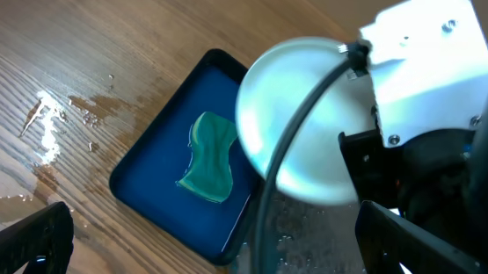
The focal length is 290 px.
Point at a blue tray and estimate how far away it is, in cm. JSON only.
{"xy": [207, 225], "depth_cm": 38.7}
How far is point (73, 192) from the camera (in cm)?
34.8
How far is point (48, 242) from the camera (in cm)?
8.3
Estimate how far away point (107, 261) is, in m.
0.337
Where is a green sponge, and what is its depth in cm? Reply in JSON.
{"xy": [207, 178], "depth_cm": 38.0}
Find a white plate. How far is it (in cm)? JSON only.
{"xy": [287, 71], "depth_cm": 29.1}
